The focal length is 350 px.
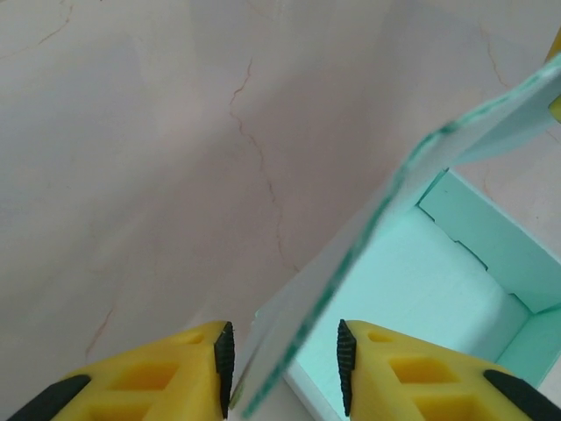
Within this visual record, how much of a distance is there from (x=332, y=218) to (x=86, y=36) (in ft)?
0.873

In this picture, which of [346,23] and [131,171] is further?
[346,23]

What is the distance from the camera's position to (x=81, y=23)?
1.003ft

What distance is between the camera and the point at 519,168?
0.914ft

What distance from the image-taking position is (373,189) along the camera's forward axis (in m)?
0.252

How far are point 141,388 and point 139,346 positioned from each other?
0.132 meters

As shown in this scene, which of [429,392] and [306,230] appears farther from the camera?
[306,230]

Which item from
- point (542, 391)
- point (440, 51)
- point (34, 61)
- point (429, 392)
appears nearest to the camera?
point (429, 392)

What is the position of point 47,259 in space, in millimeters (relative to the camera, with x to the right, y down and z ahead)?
(-136, 29, 199)

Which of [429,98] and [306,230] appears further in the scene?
[429,98]

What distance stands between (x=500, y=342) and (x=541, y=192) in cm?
13.5

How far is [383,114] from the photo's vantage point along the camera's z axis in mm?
291

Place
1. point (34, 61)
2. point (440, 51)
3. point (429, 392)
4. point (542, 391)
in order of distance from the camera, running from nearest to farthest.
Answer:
point (429, 392)
point (542, 391)
point (34, 61)
point (440, 51)

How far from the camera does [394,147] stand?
0.274 m

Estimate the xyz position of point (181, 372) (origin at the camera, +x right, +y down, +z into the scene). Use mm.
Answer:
(-19, 31, 66)

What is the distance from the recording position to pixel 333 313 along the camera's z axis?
201mm

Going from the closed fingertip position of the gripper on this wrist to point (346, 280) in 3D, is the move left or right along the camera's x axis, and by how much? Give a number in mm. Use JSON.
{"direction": "right", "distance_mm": 38}

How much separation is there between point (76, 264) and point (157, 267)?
46mm

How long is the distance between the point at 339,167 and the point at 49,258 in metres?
0.197

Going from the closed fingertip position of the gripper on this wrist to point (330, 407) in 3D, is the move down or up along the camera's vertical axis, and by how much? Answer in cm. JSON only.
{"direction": "down", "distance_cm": 6.3}

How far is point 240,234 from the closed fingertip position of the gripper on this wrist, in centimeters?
13.2

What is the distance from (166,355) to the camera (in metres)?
0.071

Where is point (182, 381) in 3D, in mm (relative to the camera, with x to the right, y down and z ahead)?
(-18, 31, 61)

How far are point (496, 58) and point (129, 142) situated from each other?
1.198 ft

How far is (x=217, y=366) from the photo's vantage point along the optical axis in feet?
0.249

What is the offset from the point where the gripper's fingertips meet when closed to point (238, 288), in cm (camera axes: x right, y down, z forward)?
(-2.6, 1.1, 11.0)

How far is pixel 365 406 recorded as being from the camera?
6.8 centimetres
